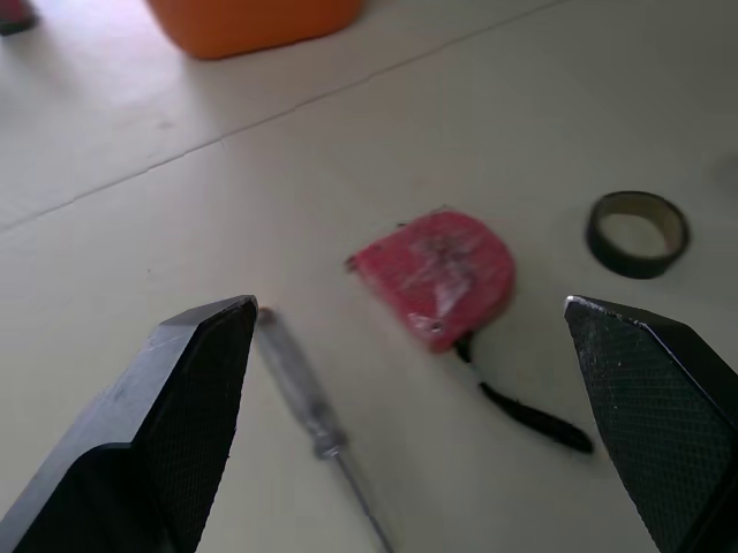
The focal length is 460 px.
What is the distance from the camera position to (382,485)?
159 millimetres

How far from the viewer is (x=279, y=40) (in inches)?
12.80

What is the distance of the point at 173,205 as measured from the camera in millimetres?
253

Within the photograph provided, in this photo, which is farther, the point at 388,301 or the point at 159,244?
the point at 159,244

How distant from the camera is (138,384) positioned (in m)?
0.063

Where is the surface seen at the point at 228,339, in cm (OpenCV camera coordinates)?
(-2.6, 1.2, 8.4)

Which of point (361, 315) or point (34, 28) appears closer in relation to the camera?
point (361, 315)

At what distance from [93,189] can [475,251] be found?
229 millimetres

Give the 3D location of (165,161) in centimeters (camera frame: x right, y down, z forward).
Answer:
(-12.6, -7.0, 27.8)

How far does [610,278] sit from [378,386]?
0.365 feet

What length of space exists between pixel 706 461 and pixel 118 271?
0.246 meters

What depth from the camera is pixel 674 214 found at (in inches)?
7.99

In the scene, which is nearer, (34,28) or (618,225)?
(618,225)

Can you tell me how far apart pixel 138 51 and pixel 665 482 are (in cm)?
41.7

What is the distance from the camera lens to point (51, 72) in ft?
1.149

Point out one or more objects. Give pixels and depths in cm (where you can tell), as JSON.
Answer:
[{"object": "clear screwdriver", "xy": [310, 402]}, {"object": "black tape roll", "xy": [637, 233], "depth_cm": 20.6}, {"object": "red tape measure", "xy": [436, 274], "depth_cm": 18.9}]

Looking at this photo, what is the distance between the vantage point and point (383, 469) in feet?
0.531

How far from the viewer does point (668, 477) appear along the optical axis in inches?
2.66
